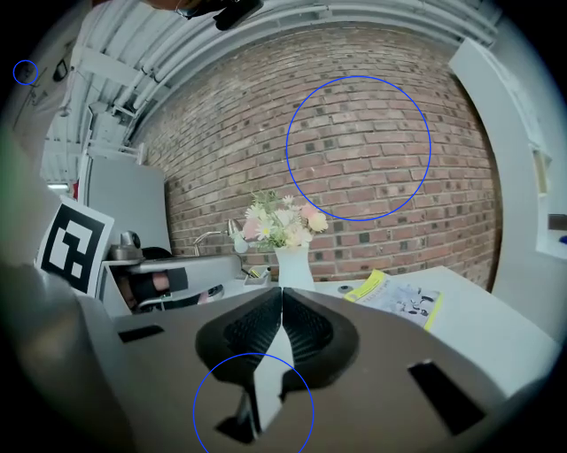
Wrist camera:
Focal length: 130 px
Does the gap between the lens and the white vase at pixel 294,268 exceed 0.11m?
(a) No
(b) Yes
(b) Yes
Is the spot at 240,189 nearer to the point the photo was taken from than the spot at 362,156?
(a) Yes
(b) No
(b) No
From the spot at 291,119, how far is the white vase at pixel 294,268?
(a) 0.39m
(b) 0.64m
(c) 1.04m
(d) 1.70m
(b) 0.64m
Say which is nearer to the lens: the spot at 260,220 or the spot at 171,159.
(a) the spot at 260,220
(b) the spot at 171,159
(a) the spot at 260,220
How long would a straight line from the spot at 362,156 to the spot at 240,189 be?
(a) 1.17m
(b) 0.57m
(b) 0.57m
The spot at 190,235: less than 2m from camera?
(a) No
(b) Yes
(b) Yes
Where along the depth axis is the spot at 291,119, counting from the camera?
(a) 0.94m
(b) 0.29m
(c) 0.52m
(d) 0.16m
(c) 0.52m
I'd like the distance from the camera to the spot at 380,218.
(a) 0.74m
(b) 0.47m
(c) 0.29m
(b) 0.47m
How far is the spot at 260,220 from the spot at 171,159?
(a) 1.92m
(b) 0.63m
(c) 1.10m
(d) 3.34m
(c) 1.10m
